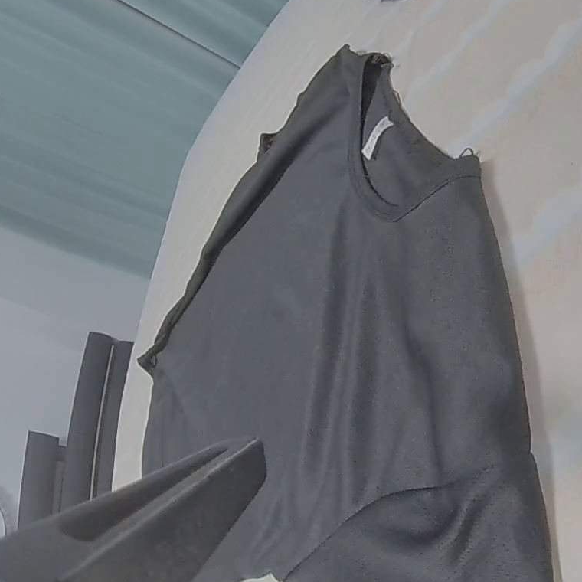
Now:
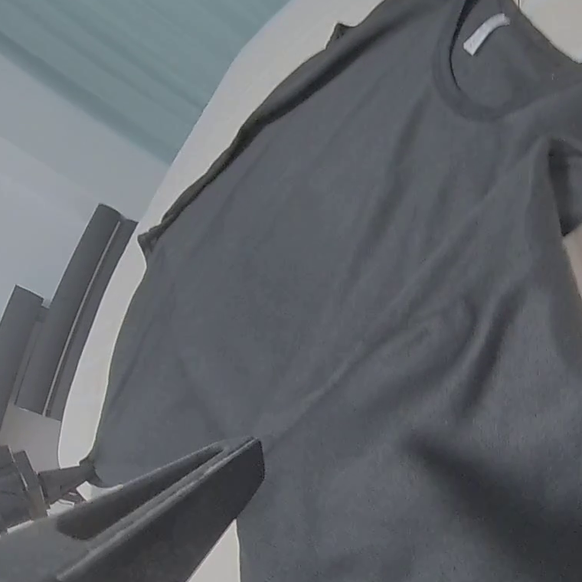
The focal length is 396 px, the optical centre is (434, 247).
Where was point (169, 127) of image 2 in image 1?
[138, 242]
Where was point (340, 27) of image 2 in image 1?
[265, 137]
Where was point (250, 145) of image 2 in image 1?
[216, 263]
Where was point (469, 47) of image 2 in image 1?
[366, 152]
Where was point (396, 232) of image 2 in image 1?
[346, 331]
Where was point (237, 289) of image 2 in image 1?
[239, 398]
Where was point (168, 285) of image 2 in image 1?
[176, 401]
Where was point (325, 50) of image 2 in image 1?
[258, 163]
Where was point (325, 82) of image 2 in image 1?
[265, 194]
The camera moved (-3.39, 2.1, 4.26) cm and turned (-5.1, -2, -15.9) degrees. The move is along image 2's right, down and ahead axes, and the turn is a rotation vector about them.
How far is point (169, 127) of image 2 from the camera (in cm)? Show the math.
Match in image 1: (138, 242)
Lens distortion: too large to triangulate
Depth: about 200.6 cm
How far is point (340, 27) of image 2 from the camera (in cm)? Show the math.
Match in image 1: (265, 137)
Lens distortion: too large to triangulate
Depth: about 38.0 cm
